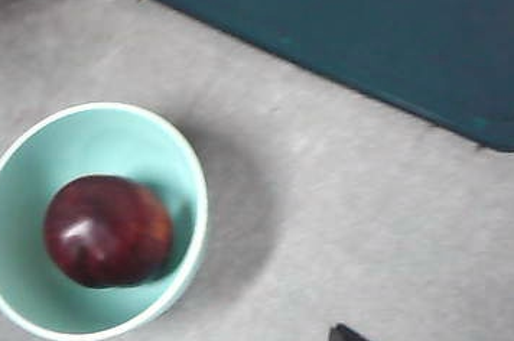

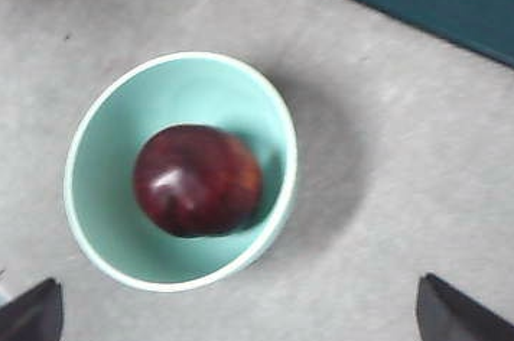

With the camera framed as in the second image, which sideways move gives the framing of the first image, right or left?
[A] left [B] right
B

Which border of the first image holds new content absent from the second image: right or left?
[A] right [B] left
A

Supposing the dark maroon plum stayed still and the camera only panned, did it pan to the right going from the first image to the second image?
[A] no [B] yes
A

